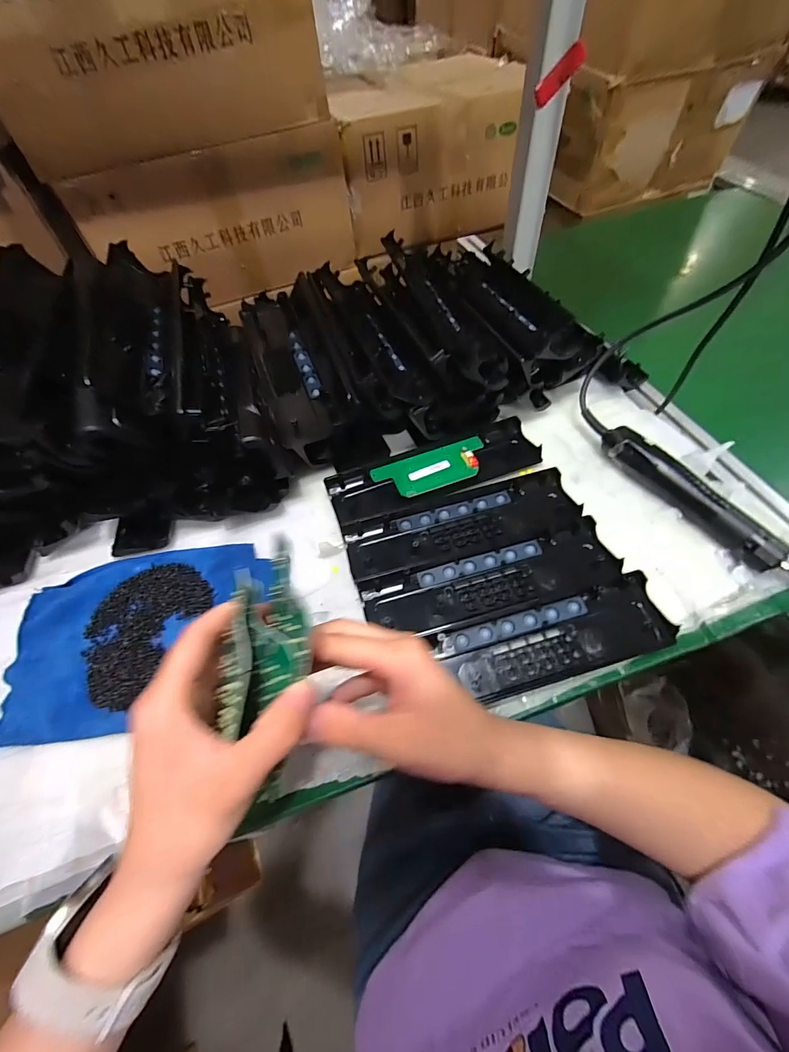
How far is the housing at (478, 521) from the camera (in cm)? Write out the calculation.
Edge pixels: (348, 563), (577, 504)
True size ≈ 25.2 cm
Apparent size = sqrt((577 - 348)^2 + (563 - 504)^2) = 236 px
Focal length ≈ 410 px
Distance = focal length * true size / apparent size = 410 * 25.2 / 236 = 43.8 cm
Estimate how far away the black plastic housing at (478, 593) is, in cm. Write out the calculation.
Edge pixels: (379, 626), (609, 552)
True size ≈ 23.4 cm
Apparent size = sqrt((609 - 379)^2 + (626 - 552)^2) = 242 px
Distance = focal length * true size / apparent size = 410 * 23.4 / 242 = 39.6 cm
